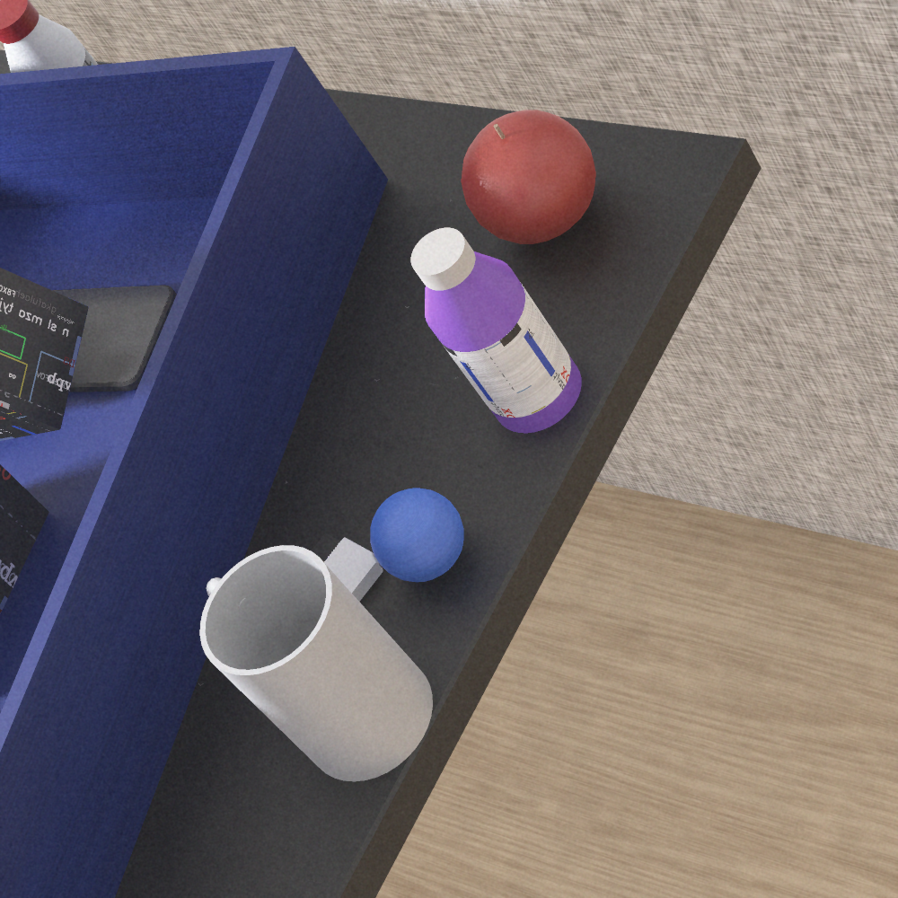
### Compute the norm of the vector from the ball at (417,534) to point (550,106).
approx. 0.69 m

### Please report the distance between the lens and the mug at (328,680).
approx. 1.14 m

### Any idea how far point (215,124) is from the bottle at (495,333)?
approx. 0.30 m

### Does the plug at (349,563) fall at a range of less than 0.9 m from the camera?
no

### Depth ordering question: the ball at (417,534) in front of point (215,124) relative to the camera?
yes

### I need to know if the bottle at (495,333) is closer than 1.8 m to the camera.
yes

### Say the depth of point (550,106).
approx. 1.84 m

### What's the distance to point (776,189) from the camera position?
approx. 1.78 m

